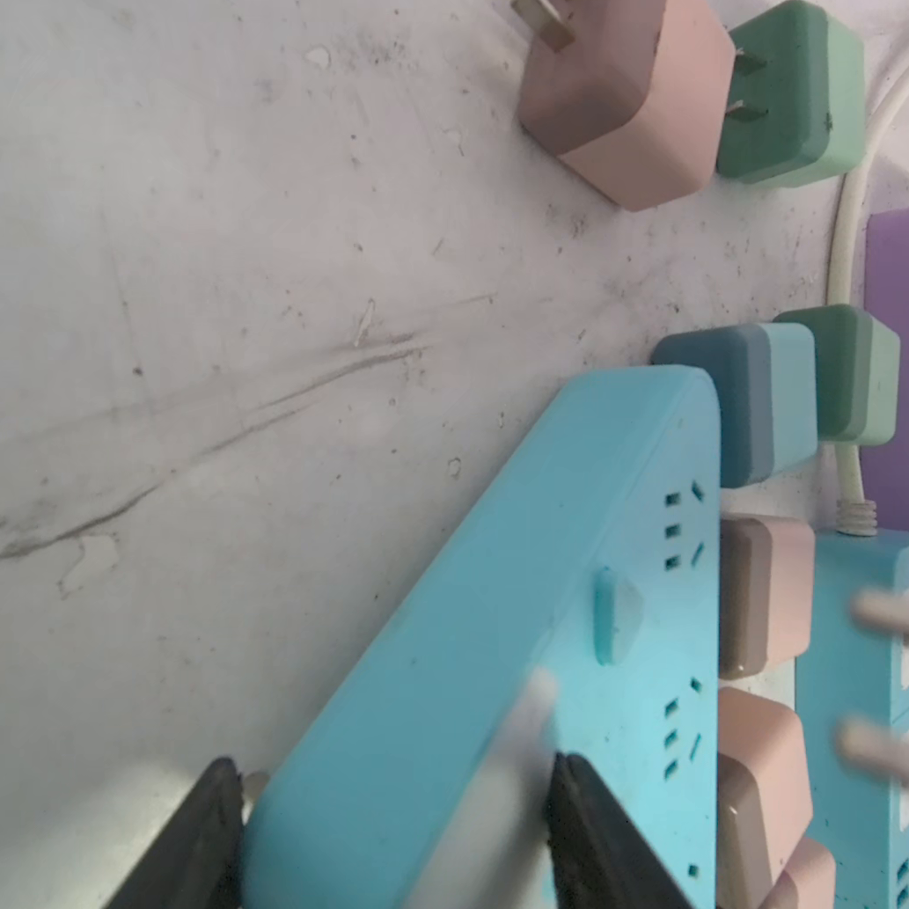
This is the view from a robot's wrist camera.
Taken left-right from the claw, the blue socket at [482, 578] is located 0.6 inches to the right.
The range from the camera to the blue socket at [482, 578] is 4.3 inches.
For the arm to point straight at the blue socket at [482, 578], its up/down shift in the gripper's own frame is 0.8 inches up.
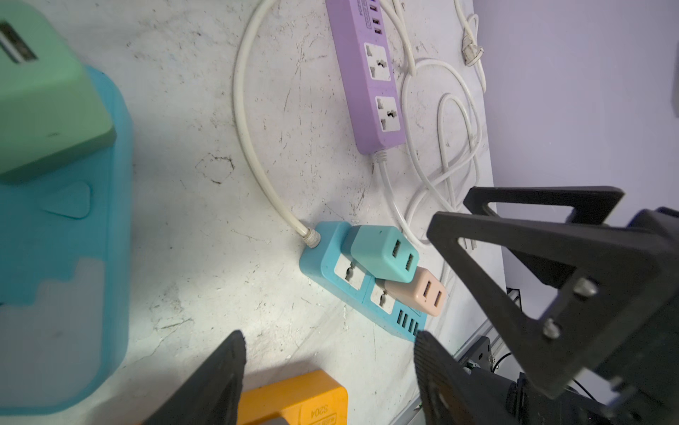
Taken left-right from the claw, the pink plug at [419, 291] is located 2.6 inches to the right.
The range from the camera to the pink plug at [419, 291] is 7.2 inches.
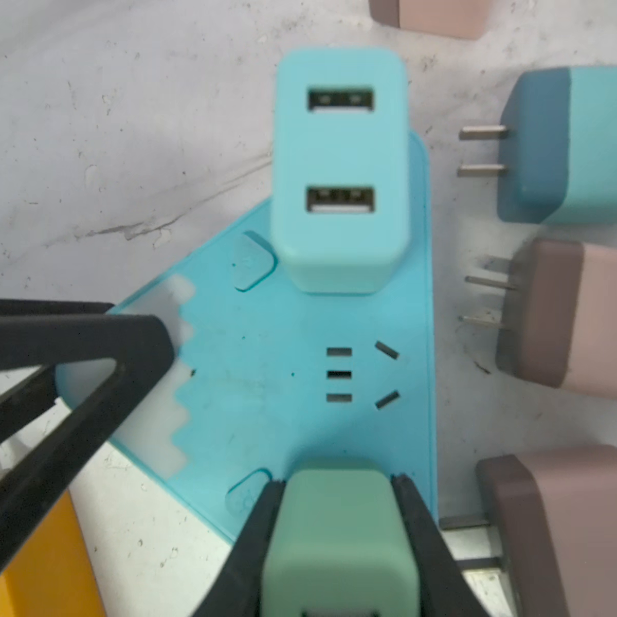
Taken left-right from the claw, the pink plug at [606, 320] is located 3.0 inches to the right.
The range from the camera to the pink plug at [606, 320] is 3.8 inches.
